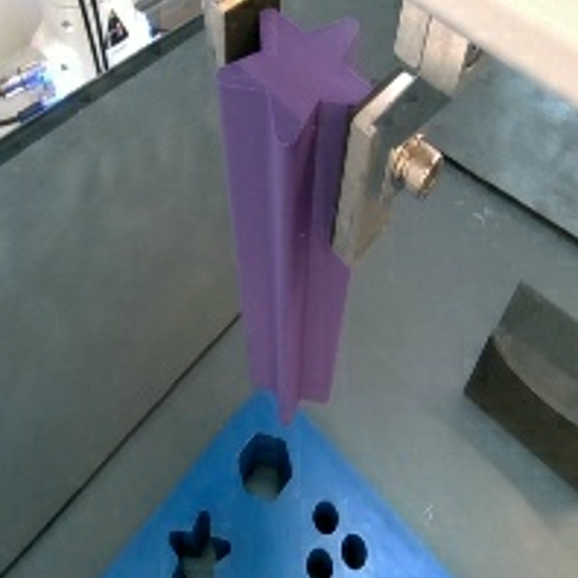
### What's the z-distance of the surface at (322, 100) from the camera? Round it. Use a full sentence.
Seen from the camera, the surface at (322, 100) lies at a depth of 12 cm.

### What's the z-distance of the surface at (86, 375) from the camera? Round it. Use a full sentence.
Seen from the camera, the surface at (86, 375) lies at a depth of 40 cm.

### What's the z-distance of the surface at (439, 261) from the camera? Round it. Use a full sentence.
Seen from the camera, the surface at (439, 261) lies at a depth of 54 cm.

### What's the z-distance of the surface at (249, 459) from the camera? Round it. Use a full sentence.
Seen from the camera, the surface at (249, 459) lies at a depth of 39 cm.

